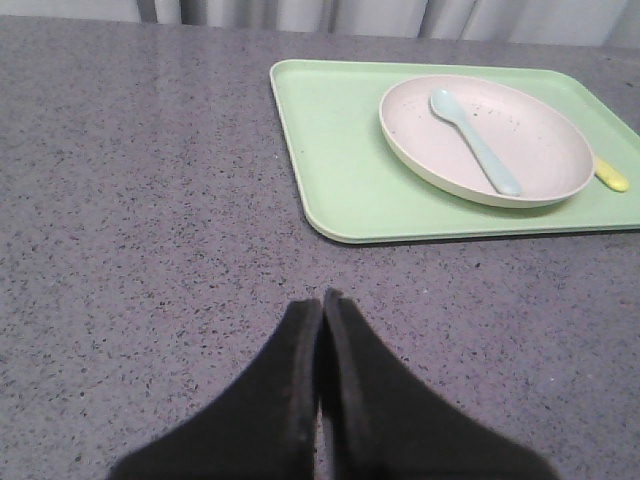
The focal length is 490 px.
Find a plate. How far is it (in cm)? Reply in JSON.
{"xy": [543, 149], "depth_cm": 48.4}
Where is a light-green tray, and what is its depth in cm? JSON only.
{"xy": [361, 195], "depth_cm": 40.4}
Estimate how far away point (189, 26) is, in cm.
58.2
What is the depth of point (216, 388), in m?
0.27
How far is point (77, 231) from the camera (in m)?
0.34
